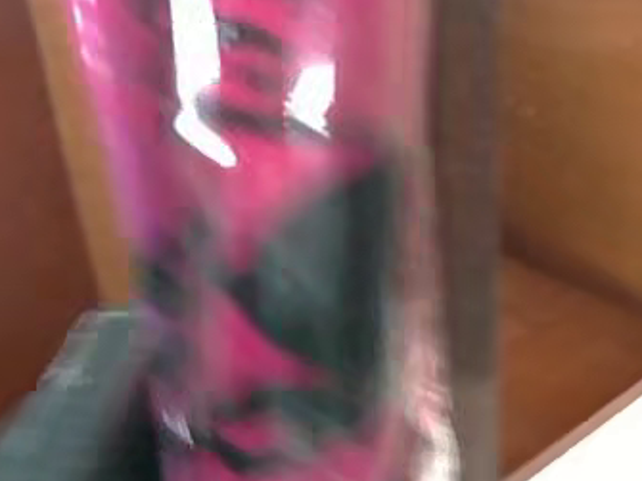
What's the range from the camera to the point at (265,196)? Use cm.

6.0

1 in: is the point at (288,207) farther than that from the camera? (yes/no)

yes

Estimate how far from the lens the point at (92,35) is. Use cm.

6.3

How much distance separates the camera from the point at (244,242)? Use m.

0.060

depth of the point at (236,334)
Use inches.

2.4

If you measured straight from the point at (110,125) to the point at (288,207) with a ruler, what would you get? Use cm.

1.7

